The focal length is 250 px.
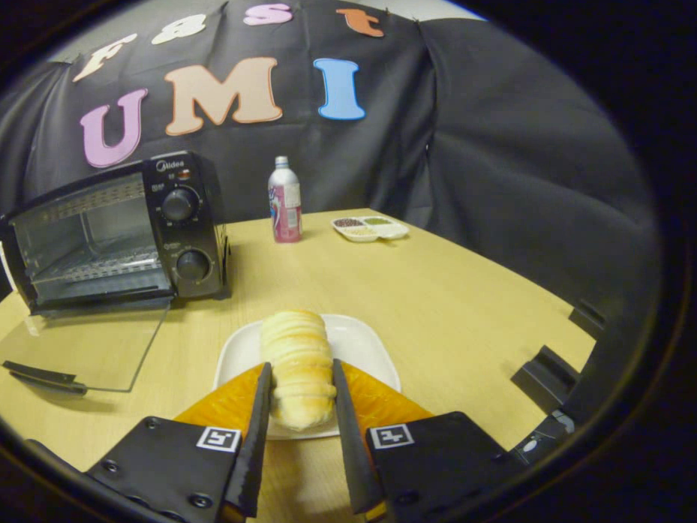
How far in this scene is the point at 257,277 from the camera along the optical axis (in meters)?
0.352

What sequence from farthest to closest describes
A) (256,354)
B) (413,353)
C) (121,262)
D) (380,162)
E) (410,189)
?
1. (410,189)
2. (380,162)
3. (121,262)
4. (413,353)
5. (256,354)

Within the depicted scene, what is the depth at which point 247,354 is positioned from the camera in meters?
0.193

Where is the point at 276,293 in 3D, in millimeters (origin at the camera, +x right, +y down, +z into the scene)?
(-95, 49, 315)

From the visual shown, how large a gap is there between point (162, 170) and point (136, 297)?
178 millimetres

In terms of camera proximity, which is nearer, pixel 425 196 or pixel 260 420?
pixel 260 420

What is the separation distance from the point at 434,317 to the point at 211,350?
0.818 feet

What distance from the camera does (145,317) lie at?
0.720 feet

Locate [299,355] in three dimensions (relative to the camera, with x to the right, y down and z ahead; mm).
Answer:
(-27, 64, 134)

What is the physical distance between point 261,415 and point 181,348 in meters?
0.178

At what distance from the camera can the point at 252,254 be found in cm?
43.1

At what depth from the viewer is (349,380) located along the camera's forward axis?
11.8cm

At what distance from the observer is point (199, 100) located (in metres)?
0.473

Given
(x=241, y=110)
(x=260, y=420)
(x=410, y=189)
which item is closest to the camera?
(x=260, y=420)

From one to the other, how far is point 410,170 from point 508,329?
752mm

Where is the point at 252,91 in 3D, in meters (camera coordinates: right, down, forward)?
(-0.250, -0.593, 0.522)

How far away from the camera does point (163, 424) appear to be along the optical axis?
4.8 centimetres

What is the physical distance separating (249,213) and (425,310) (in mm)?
624

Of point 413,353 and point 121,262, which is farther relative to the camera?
point 121,262

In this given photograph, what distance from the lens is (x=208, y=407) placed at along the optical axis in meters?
0.075

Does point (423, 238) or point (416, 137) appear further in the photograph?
point (416, 137)

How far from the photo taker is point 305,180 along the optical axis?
2.372ft

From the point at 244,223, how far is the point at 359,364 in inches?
24.08
